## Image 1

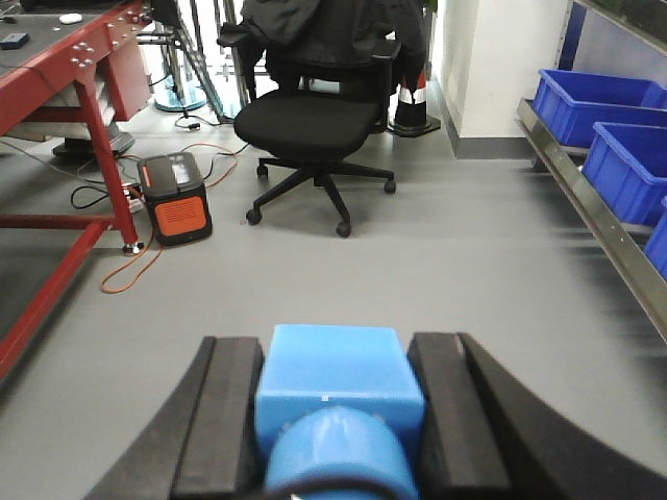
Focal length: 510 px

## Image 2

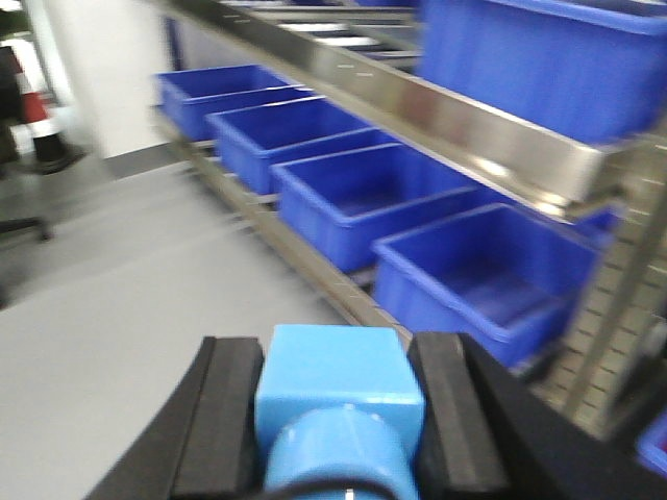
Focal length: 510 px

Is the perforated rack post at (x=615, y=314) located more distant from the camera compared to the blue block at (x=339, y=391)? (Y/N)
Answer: Y
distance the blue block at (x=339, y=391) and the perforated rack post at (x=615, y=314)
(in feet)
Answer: about 2.8 feet
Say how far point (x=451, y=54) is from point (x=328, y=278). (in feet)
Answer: about 2.3 feet
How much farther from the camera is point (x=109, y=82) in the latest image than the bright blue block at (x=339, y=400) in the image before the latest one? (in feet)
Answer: 7.1 feet
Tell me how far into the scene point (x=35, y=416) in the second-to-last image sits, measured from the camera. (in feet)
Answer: about 4.5 feet
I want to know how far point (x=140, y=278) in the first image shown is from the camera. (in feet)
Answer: about 5.9 feet
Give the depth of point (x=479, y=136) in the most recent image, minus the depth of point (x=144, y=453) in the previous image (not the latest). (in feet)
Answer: 2.1 feet
